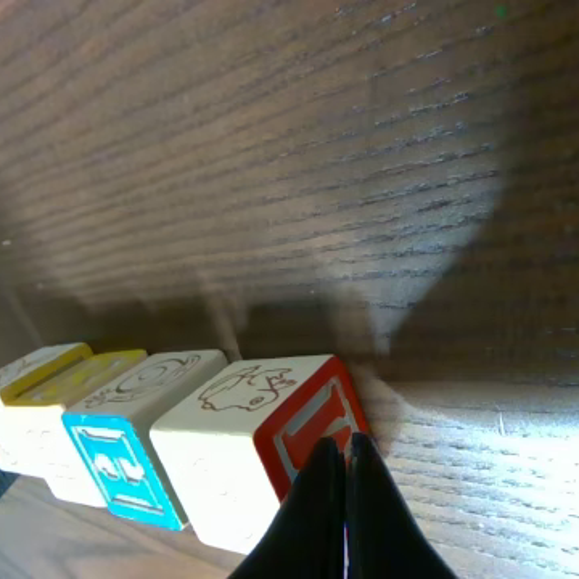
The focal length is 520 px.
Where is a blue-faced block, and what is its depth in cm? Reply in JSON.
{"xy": [108, 420], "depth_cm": 11.2}
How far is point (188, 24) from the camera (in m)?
0.098
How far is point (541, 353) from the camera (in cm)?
8.8
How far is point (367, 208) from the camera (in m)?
0.093
